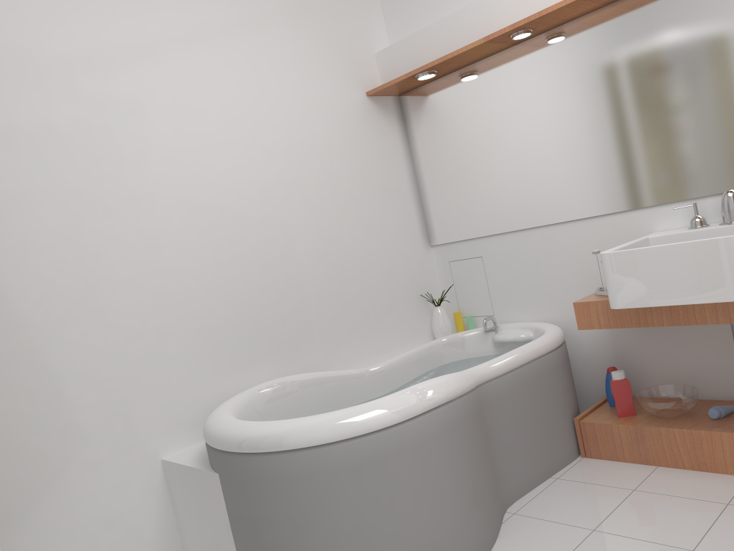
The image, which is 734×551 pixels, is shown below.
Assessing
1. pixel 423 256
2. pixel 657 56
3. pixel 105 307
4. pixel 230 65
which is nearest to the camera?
pixel 105 307

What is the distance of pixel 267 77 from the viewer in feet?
10.0

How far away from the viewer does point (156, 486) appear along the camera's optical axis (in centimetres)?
249

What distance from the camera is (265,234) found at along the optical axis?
295 cm

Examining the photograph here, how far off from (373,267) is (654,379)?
4.81 ft

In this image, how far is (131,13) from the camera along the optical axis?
262 centimetres

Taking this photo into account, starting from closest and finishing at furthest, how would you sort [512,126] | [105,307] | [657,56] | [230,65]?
[105,307], [657,56], [230,65], [512,126]

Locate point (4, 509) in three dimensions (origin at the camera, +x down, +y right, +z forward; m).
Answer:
(0.78, -1.22, 2.14)

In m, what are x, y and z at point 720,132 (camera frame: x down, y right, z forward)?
(-0.57, 1.40, 2.52)

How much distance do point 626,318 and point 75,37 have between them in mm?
2444

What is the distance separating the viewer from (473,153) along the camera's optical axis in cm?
338

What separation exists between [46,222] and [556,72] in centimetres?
228

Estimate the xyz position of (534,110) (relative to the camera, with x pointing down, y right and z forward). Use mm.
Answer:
(-797, 811, 3080)

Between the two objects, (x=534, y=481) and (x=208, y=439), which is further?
(x=534, y=481)

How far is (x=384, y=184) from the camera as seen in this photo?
138 inches

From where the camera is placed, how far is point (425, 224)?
12.2ft

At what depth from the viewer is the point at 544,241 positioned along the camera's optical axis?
10.5 feet

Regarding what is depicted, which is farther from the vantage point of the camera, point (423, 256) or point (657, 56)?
point (423, 256)

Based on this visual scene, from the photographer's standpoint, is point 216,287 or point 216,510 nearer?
point 216,510

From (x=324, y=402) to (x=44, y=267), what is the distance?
1.27m

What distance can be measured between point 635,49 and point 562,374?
144 cm

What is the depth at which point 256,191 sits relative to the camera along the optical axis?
295 cm

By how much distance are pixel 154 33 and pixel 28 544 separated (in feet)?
6.62
